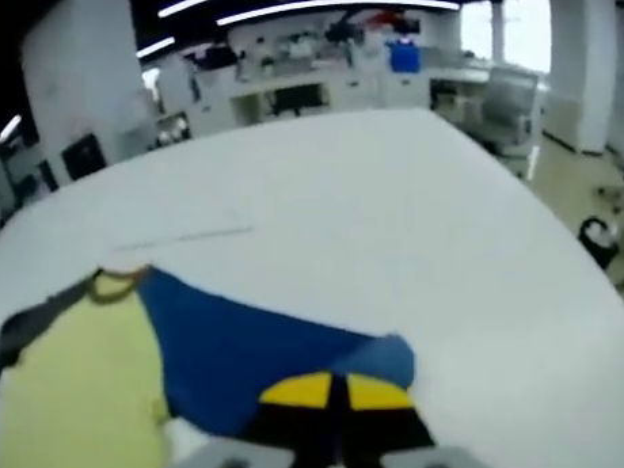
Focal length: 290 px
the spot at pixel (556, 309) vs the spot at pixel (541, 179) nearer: the spot at pixel (556, 309)
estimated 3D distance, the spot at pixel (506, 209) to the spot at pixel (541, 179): 2.3 meters
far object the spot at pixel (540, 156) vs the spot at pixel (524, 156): the spot at pixel (540, 156)
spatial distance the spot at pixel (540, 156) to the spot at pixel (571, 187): 0.7 meters
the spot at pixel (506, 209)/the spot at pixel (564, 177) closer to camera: the spot at pixel (506, 209)
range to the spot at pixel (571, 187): 1.7 meters
